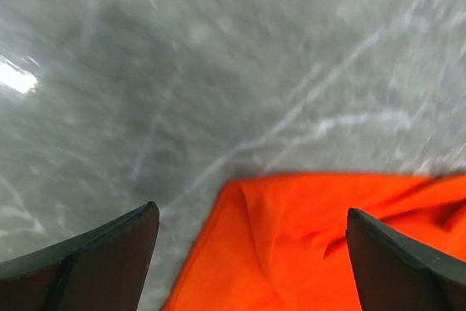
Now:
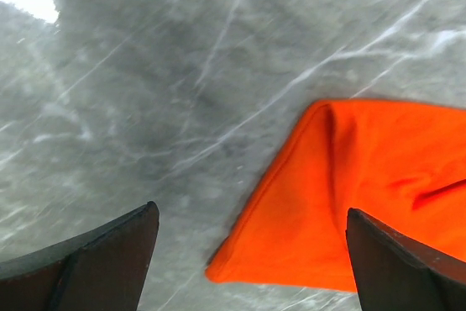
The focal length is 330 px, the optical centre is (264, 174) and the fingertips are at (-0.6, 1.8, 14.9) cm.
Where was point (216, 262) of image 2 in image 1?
out of view
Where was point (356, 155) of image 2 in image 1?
[267, 220]
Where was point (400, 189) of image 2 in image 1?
[312, 240]
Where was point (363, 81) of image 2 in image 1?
[267, 162]
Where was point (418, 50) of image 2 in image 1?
[306, 135]
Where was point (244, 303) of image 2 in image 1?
out of view
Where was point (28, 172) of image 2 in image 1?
out of view
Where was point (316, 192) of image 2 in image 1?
[241, 252]
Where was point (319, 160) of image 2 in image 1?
[239, 226]
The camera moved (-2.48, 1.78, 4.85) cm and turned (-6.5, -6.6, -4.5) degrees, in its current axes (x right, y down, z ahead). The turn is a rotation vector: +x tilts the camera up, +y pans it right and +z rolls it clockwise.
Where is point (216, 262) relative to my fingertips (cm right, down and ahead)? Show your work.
In image 1: out of view, so can't triangulate
Estimated depth ≈ 22.5 cm
Right of the camera = (x − centre x) × depth / focal length = (216 − 264) × 22.5 / 330 = -3.3 cm
Down from the camera = (y − centre y) × depth / focal length = (262 − 174) × 22.5 / 330 = 6.0 cm
From the fingertips = (right, down, depth) − fingertips = (-3.3, 6.0, 22.5) − (-0.6, 1.8, 14.9) = (-2.7, 4.2, 7.6) cm
Between the fingers? no
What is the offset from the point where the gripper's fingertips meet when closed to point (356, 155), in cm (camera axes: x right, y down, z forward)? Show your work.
In image 1: (267, 220)
Lens distortion: small
Without the rotation = (267, 220) rotated by (6.5, 6.6, 4.5) degrees = (303, 184)
Disparity in x = 303 − 356 = -53 px
Pixels from centre = 303 − 264 = 39 px
Depth = (focal length × move right − pixels from centre × move ahead) / disparity = (330 × (-2.48) − 39 × 4.85) / (-53) = (-818.4 − 189.15) / (-53) = -1007.55 / (-53) = 19.0 cm
Right of the camera = (x − centre x) × depth / focal length = (356 − 264) × 19.0 / 330 = 5.3 cm
Down from the camera = (y − centre y) × depth / focal length = (155 − 174) × 19.0 / 330 = -1.1 cm
From the fingertips = (right, down, depth) − fingertips = (5.3, -1.1, 19.0) − (-0.6, 1.8, 14.9) = (5.9, -2.9, 4.1) cm
Between the fingers? no
